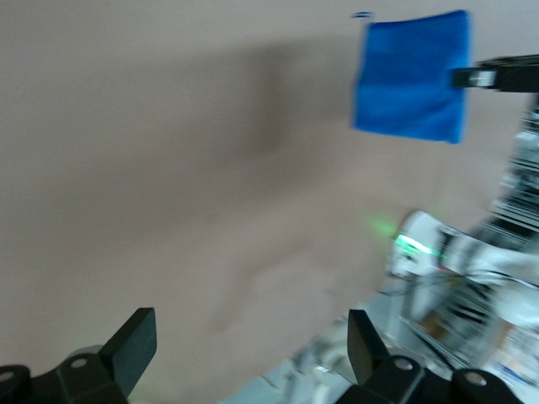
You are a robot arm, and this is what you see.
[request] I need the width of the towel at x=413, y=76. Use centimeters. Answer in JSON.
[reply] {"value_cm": 12.4}
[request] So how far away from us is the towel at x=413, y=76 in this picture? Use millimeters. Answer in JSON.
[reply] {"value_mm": 430}
